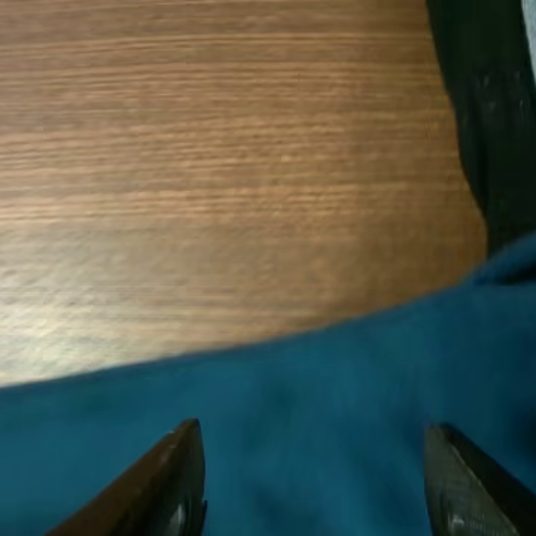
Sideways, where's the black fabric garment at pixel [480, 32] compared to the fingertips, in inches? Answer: right 1.8
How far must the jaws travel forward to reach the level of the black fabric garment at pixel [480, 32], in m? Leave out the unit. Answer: 0.090
